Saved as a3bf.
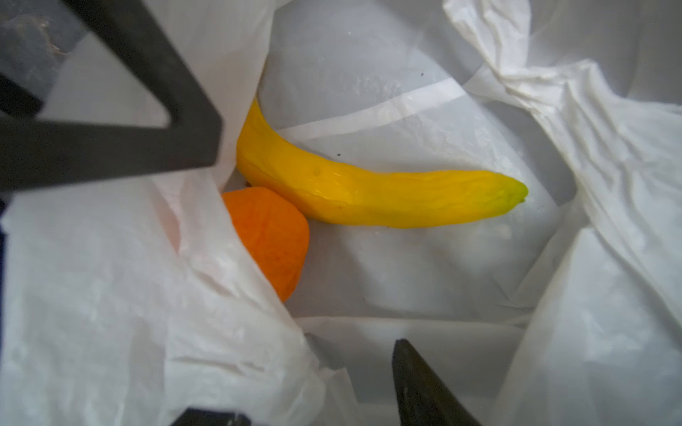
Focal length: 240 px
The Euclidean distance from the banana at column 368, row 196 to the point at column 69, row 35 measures 10.0 inches.
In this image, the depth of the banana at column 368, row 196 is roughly 4.7 inches.
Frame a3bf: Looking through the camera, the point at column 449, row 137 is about 6.0 inches away.
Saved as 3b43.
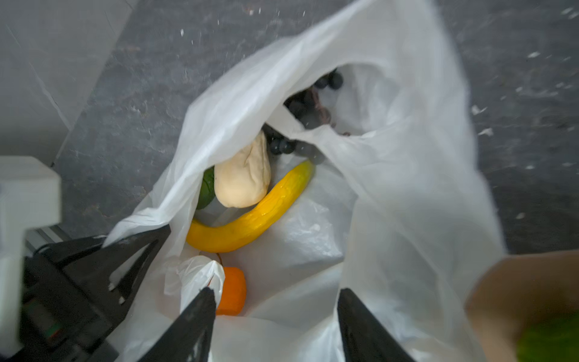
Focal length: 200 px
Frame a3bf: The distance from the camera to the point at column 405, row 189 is 4.7 inches.
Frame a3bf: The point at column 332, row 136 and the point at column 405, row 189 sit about 2.5 inches from each other.
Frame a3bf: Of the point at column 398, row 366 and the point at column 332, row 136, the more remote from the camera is the point at column 332, row 136.
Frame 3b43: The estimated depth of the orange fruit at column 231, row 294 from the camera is 8.6 inches.
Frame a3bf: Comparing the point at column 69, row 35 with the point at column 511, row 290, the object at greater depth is the point at column 69, row 35.
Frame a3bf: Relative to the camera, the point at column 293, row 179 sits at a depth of 4.8 inches.
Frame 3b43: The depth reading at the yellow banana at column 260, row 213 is 8.9 inches.
